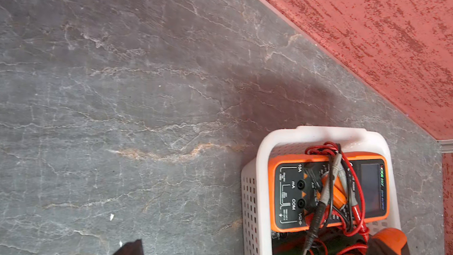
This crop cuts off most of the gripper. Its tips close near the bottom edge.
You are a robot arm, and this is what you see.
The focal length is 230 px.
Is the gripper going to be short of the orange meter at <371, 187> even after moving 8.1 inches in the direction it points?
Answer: No
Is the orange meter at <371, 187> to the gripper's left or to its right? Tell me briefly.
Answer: Easy: right.
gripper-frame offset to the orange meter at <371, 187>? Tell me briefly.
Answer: Shift 5.9 inches right, 4.5 inches down and 6.4 inches forward.
